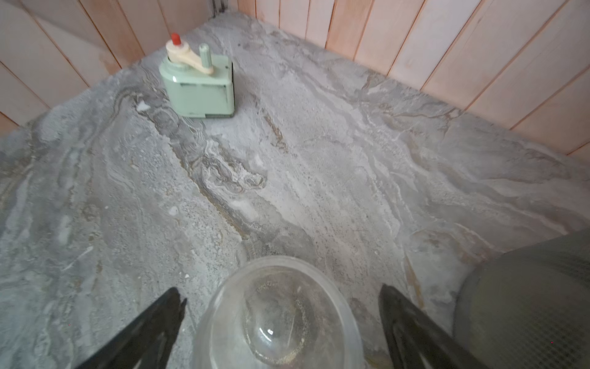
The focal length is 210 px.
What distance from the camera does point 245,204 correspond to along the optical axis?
0.24m

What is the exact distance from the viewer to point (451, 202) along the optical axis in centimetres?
24.9

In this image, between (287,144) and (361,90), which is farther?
(361,90)

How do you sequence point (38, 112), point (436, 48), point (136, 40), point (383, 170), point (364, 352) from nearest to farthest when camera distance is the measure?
point (364, 352), point (383, 170), point (436, 48), point (38, 112), point (136, 40)

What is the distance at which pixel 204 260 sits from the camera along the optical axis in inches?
8.24

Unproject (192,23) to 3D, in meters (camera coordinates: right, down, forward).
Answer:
(-0.202, -0.332, 0.463)

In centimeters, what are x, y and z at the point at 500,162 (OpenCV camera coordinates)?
(29.6, -2.4, 28.0)

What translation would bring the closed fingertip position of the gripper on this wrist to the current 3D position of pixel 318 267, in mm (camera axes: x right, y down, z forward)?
(35, 30, 114)

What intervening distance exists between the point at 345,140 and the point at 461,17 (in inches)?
9.13

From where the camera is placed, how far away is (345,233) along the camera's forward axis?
227 mm

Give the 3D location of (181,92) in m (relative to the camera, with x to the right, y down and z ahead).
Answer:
(-0.127, -0.104, 0.258)

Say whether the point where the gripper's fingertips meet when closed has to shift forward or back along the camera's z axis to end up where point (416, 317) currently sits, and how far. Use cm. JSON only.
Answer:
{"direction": "back", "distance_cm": 2.3}

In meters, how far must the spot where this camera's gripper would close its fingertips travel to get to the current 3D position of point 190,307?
0.14

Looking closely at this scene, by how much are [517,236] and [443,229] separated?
82mm

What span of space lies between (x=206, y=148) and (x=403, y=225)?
0.26m

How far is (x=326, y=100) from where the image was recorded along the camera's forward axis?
1.074 feet

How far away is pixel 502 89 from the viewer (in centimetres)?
31.5

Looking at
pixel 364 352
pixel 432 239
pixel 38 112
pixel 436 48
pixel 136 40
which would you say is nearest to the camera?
pixel 364 352

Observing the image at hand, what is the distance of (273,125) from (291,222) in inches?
5.42

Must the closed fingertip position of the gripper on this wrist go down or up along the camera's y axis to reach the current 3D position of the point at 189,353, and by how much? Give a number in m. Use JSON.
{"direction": "down", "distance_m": 0.084}

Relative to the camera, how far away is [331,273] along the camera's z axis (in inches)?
8.14

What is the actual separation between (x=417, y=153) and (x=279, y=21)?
0.38 metres

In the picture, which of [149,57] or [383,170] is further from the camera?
[149,57]

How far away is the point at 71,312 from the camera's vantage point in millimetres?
186

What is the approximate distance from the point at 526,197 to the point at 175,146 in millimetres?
450

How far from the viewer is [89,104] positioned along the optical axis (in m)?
0.31

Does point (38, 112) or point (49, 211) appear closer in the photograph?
point (49, 211)
